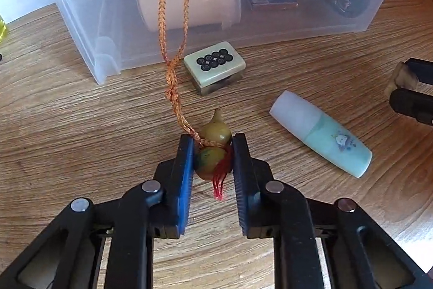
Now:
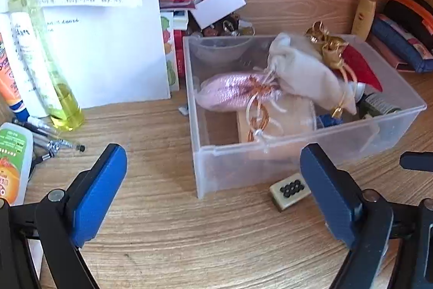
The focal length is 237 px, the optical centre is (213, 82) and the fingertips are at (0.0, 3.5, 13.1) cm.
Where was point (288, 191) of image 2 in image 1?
[208, 63]
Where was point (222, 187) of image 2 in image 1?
[126, 64]
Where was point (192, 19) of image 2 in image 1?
out of view
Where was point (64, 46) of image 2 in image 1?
out of view
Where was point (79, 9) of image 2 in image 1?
out of view
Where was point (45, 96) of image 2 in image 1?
out of view
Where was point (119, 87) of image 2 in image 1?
out of view
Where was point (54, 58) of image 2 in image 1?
out of view
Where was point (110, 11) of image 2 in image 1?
out of view
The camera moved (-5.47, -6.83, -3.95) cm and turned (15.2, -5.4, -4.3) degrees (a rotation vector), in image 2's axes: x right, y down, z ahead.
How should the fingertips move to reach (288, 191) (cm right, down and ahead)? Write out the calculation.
In image 1: (208, 63)
Lens distortion: too large to triangulate
Depth by eye ≈ 18.5 cm
Right of the camera ≈ 6.5 cm
Down from the camera ≈ 9.6 cm
From the fingertips = (right, down, depth) − fingertips = (6.5, 9.6, 18.5) − (0.0, 3.5, 13.1) = (6.5, 6.1, 5.4) cm
Between the fingers? no
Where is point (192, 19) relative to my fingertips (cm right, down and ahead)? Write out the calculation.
In image 1: out of view, so can't triangulate
Depth by eye ≈ 31.6 cm
Right of the camera ≈ -2.9 cm
Down from the camera ≈ -8.6 cm
From the fingertips = (right, down, depth) − fingertips = (-2.9, -8.6, 31.6) − (0.0, 3.5, 13.1) = (-2.9, -12.1, 18.5) cm
Between the fingers? no
